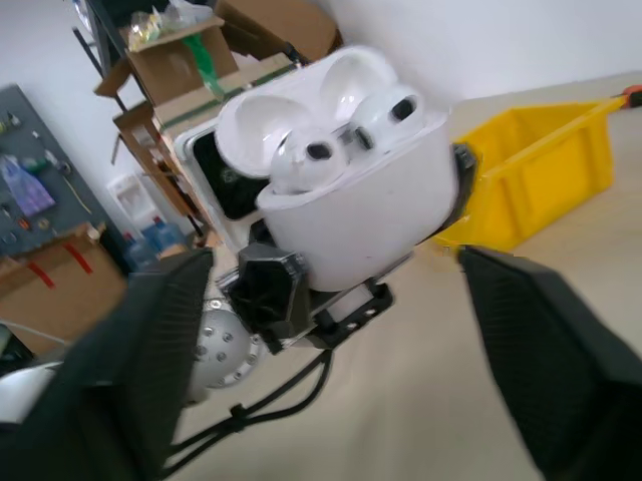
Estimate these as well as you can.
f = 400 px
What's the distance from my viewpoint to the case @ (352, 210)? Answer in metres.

approximately 0.102 m

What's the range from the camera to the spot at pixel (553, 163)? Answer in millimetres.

approximately 340 mm

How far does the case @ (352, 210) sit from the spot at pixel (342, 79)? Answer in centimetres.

approximately 4.1 cm

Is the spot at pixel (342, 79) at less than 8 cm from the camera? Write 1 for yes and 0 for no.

0

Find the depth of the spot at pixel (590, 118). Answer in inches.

approximately 13.3 in

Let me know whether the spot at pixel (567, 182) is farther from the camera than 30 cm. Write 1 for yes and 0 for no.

1

